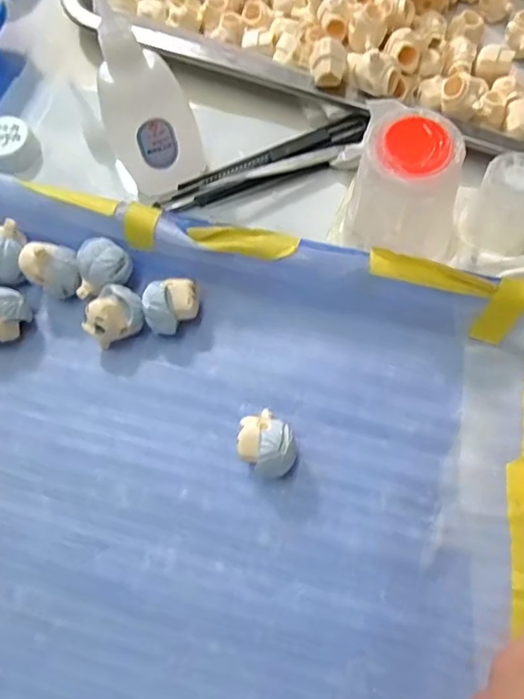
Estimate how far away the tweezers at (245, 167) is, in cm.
28.5
